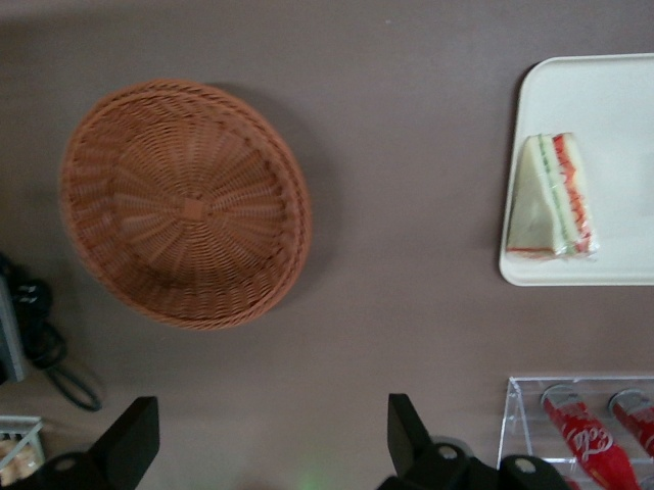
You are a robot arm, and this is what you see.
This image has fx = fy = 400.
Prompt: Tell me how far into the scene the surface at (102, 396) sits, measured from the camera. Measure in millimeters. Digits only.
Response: 621

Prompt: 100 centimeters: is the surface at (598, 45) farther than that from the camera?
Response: No.

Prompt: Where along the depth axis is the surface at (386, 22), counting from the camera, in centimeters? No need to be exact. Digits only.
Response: 42

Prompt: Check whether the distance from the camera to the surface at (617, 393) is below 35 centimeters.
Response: No.

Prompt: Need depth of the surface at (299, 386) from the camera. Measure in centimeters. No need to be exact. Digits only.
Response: 59

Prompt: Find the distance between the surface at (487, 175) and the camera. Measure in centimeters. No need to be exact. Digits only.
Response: 47

